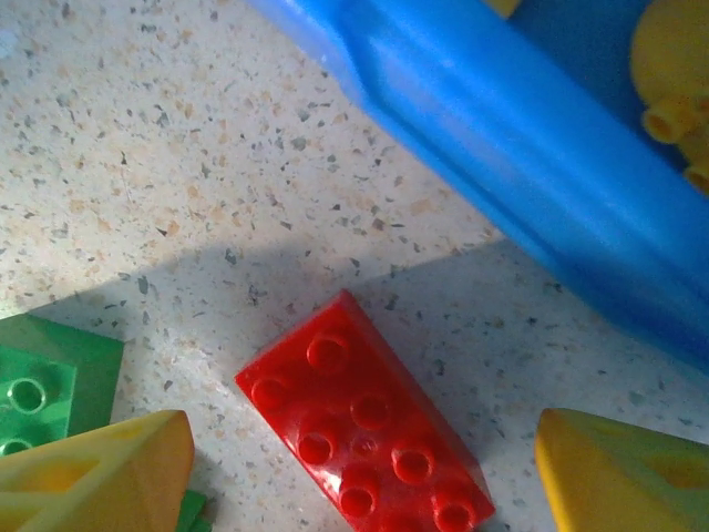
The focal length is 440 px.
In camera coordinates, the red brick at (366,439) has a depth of 10.1 cm.
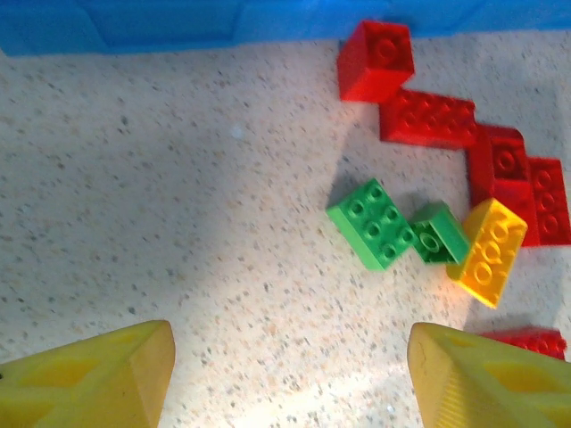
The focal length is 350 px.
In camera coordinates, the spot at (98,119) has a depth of 19.3 cm.
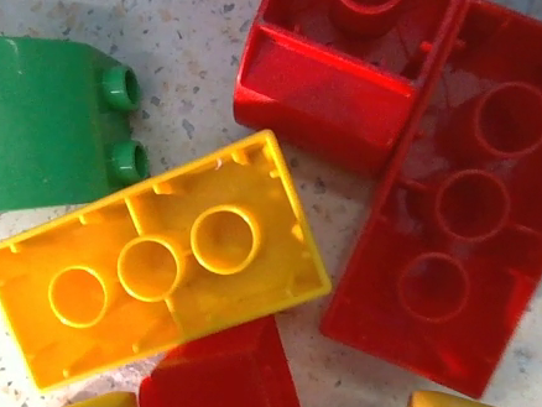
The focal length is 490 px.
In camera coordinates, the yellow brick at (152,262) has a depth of 9.6 cm.
